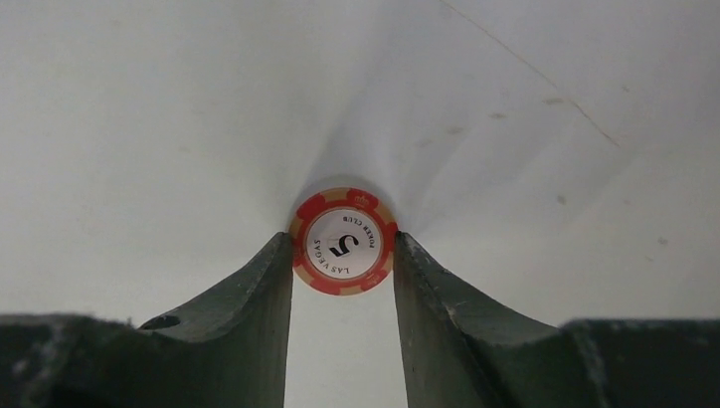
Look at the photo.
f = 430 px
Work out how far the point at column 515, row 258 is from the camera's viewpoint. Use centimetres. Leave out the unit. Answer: 15.8
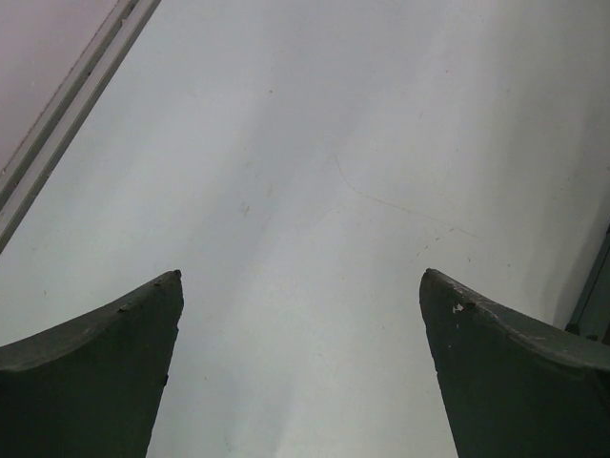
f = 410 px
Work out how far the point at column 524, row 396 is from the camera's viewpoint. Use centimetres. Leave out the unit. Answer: 7.9
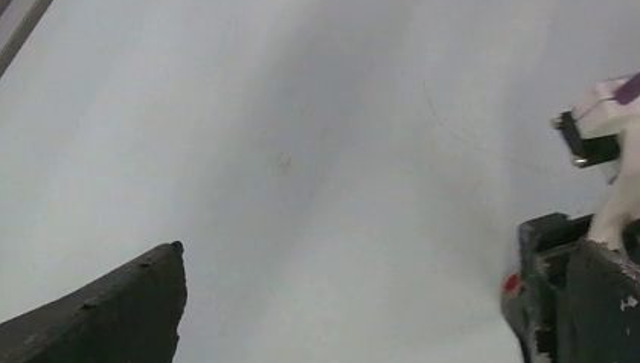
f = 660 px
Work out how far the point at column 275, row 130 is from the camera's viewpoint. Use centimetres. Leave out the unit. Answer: 40.7
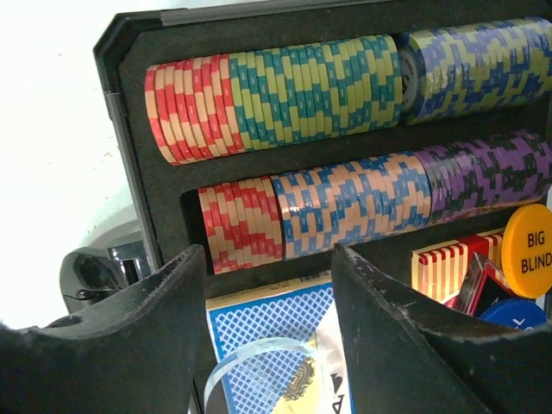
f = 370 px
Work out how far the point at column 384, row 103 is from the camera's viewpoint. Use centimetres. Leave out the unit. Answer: 15.0
